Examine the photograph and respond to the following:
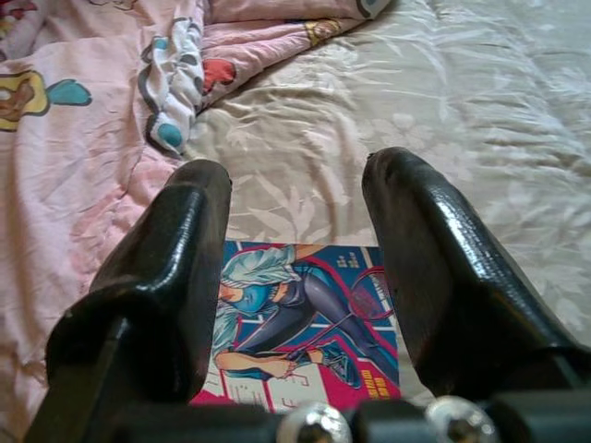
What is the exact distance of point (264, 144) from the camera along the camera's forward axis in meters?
0.45

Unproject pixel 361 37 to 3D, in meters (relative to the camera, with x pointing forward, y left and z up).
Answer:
(0.596, -0.111, 0.295)

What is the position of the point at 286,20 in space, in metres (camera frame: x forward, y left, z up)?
(0.578, 0.011, 0.313)

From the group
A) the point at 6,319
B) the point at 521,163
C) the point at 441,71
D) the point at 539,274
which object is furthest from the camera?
the point at 441,71

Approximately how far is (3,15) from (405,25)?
0.65 meters

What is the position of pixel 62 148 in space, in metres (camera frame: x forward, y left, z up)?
(0.359, 0.228, 0.069)

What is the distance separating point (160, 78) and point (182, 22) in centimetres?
10.5

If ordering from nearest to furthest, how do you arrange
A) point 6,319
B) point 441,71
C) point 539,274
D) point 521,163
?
1. point 6,319
2. point 539,274
3. point 521,163
4. point 441,71

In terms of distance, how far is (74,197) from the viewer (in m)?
0.34

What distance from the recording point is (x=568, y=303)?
0.34 m

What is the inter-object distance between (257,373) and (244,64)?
0.40 metres

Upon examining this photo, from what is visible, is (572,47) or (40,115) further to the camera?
(572,47)

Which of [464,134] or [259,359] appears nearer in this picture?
[259,359]

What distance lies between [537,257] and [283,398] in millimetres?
287

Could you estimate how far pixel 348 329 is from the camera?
0.31 m

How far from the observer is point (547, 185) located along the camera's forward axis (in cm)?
42.4

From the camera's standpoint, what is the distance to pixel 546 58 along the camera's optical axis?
575 mm

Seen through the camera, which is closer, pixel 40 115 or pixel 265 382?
pixel 265 382

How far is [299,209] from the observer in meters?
0.40

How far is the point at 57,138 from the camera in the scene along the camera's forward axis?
361 mm

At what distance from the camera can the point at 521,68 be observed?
0.56m

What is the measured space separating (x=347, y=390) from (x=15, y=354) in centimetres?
25.5

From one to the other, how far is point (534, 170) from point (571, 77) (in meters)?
0.23
